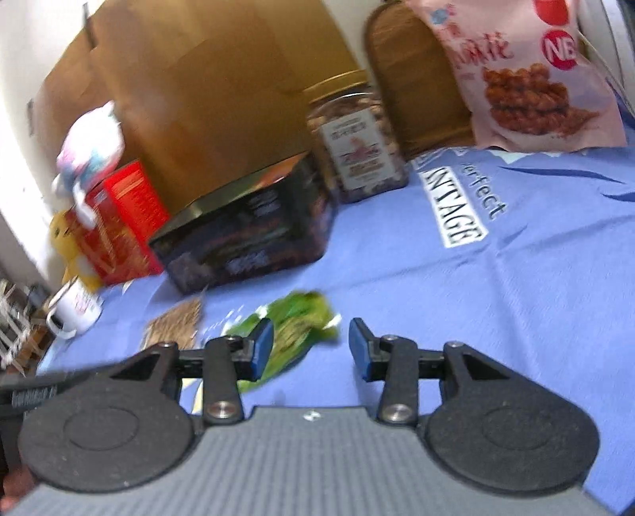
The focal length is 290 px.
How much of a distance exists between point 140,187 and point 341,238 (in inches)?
15.23

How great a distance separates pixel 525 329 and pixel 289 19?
43.4cm

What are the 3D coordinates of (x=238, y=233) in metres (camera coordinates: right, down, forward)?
(-0.067, -0.019, 0.274)

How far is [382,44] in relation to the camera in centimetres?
30.9

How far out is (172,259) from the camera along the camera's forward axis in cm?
31.4

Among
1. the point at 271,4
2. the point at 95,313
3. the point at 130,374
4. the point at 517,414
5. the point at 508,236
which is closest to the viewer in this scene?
the point at 517,414

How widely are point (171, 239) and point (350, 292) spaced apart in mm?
204

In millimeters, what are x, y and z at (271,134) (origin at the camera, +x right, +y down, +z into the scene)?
(-59, -185, 428)

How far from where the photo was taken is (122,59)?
0.361 meters

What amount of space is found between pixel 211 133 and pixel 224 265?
10.29 inches

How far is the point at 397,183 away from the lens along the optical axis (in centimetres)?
33.4

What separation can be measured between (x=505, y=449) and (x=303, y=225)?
23.8cm

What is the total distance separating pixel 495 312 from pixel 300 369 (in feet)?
0.397

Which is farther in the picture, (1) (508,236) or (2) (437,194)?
(2) (437,194)

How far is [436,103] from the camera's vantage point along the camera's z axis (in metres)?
0.335

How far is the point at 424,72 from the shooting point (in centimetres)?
31.3

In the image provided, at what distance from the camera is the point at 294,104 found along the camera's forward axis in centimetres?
39.3

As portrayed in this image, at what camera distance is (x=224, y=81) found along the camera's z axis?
38.0 cm

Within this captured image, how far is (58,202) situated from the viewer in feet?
1.948

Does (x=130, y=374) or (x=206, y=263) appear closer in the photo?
(x=130, y=374)

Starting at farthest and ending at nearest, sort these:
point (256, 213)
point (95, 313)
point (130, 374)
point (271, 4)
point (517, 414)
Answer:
point (95, 313) → point (271, 4) → point (256, 213) → point (130, 374) → point (517, 414)

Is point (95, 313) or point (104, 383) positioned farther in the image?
point (95, 313)

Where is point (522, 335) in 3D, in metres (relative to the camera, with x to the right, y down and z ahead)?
(0.108, 0.041, 0.117)
